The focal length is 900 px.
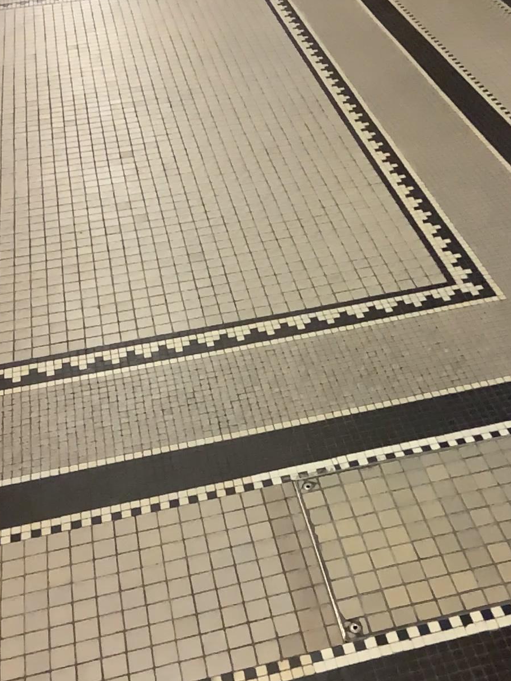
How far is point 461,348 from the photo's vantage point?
2201mm

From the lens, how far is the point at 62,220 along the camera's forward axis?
111 inches

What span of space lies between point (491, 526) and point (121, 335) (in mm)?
1071

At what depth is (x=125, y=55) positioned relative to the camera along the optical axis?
153 inches

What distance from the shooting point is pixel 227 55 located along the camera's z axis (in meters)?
3.80

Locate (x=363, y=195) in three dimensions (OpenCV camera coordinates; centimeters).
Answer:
(34, -46, 282)

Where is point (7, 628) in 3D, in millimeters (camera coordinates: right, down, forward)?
(-455, 529, 1677)

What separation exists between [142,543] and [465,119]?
206 centimetres

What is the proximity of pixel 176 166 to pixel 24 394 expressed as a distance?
3.78 ft

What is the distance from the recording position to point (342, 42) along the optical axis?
3833 mm

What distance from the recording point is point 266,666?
1567 millimetres

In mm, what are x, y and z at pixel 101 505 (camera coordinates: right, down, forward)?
(-322, 343, 1890)

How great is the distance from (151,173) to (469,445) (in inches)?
61.4

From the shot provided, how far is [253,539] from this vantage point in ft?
5.89

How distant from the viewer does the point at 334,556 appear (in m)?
1.74

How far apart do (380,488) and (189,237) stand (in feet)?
3.69

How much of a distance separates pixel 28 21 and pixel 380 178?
7.50ft

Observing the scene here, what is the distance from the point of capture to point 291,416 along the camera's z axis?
6.76ft
